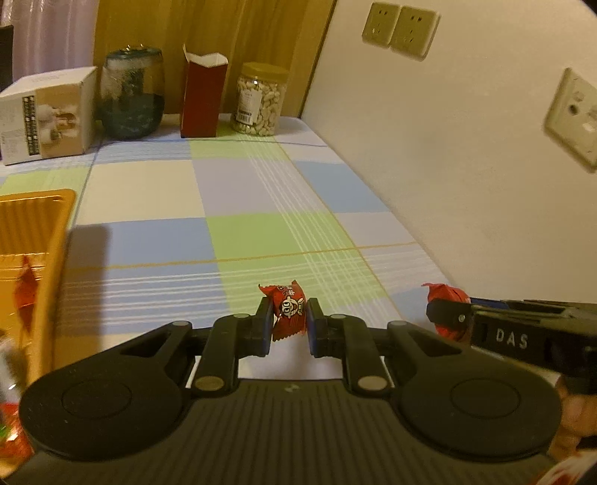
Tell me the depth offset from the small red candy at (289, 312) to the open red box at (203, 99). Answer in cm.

28.0 cm

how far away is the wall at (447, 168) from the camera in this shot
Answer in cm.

34.0 cm

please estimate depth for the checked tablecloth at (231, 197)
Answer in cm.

37.0 cm

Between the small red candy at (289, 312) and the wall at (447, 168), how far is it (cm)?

32.4 cm

